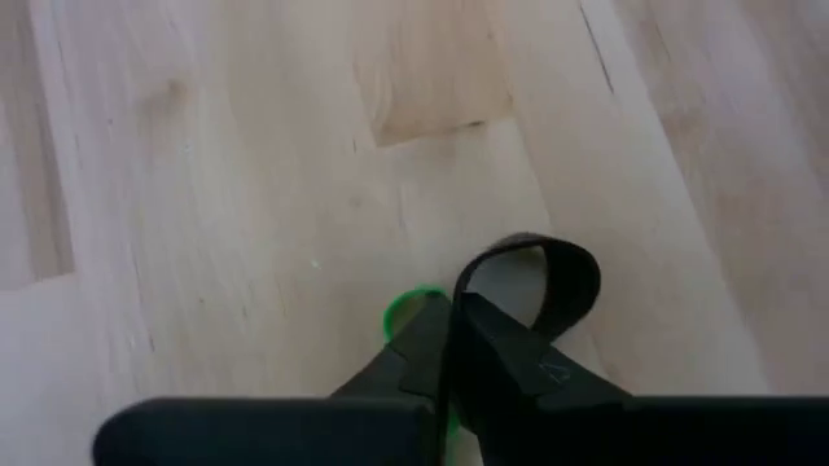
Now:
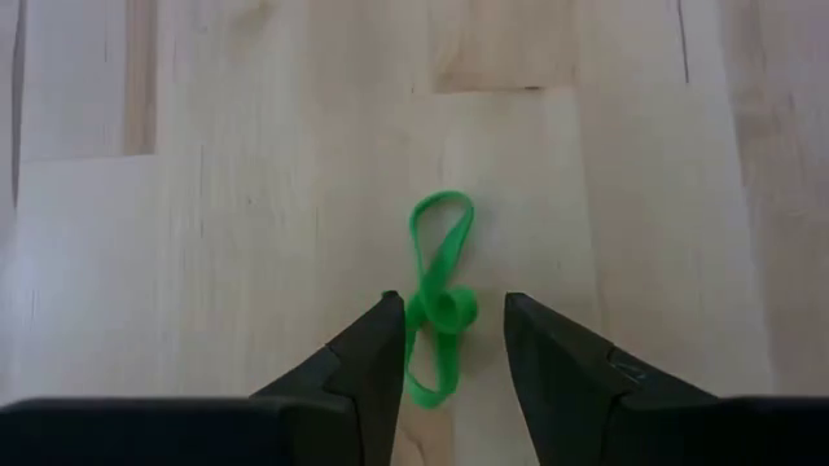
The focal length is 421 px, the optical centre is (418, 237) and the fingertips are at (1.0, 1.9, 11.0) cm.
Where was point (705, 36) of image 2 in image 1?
[615, 48]
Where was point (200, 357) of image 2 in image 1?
out of view
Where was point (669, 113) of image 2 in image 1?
[603, 124]
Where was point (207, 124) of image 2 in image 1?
[134, 226]
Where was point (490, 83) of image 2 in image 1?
[431, 127]
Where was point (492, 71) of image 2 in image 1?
[431, 115]
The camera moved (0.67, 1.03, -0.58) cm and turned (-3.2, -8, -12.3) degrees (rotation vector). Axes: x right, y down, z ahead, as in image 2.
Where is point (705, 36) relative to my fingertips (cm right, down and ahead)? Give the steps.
In image 1: (615, 48)
Lens distortion: small
With the camera's turn undone = (615, 48) rotated by (3.2, 8, 12.3) degrees = (742, 60)
Parallax in x = 742 − 705 = 37 px
Pixels from centre = 742 − 418 = 324 px
Depth = (focal length × move right − pixels from centre × move ahead) / parallax = (421 × 0.67 − 324 × (-0.58)) / 37 = (282.07 − (-187.92)) / 37 = 469.99 / 37 = 12.7 cm
Right of the camera = (x − centre x) × depth / focal length = (705 − 418) × 12.7 / 421 = 8.7 cm
Down from the camera = (y − centre y) × depth / focal length = (36 − 237) × 12.7 / 421 = -6.1 cm
Offset = (right, down, depth) − fingertips = (8.7, -6.1, 12.7) − (1.0, 1.9, 11.0) = (7.7, -8.0, 1.7) cm
Would the fingertips close on that exact spot? no
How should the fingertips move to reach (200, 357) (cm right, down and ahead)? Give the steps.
In image 1: out of view, so can't triangulate
Estimated depth ≈ 12.0 cm
Right of the camera = (x − centre x) × depth / focal length = (200 − 418) × 12.0 / 421 = -6.2 cm
Down from the camera = (y − centre y) × depth / focal length = (357 − 237) × 12.0 / 421 = 3.4 cm
Offset = (right, down, depth) − fingertips = (-6.2, 3.4, 12.0) − (1.0, 1.9, 11.0) = (-7.2, 1.5, 1.0) cm
Would the fingertips close on that exact spot? no
